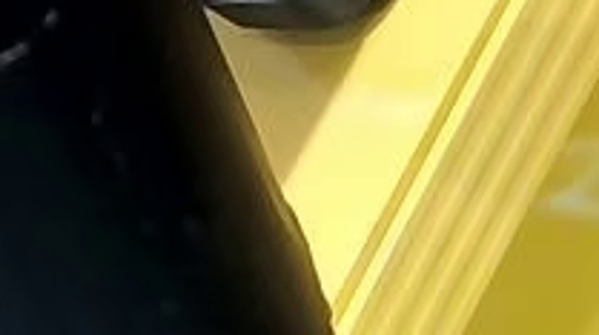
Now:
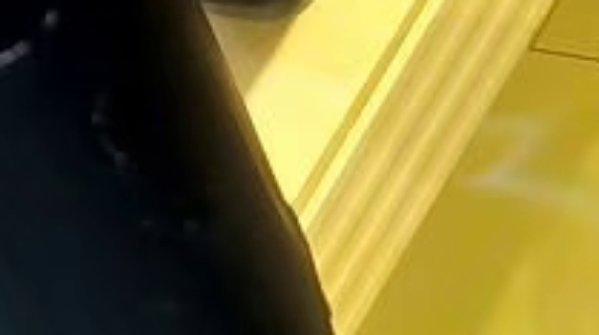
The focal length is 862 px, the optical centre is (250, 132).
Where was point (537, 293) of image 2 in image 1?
out of view
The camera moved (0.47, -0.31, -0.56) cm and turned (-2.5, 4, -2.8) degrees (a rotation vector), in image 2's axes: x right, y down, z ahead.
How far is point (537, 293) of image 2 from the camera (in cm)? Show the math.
Match in image 1: out of view, so can't triangulate
Depth ≈ 54.2 cm
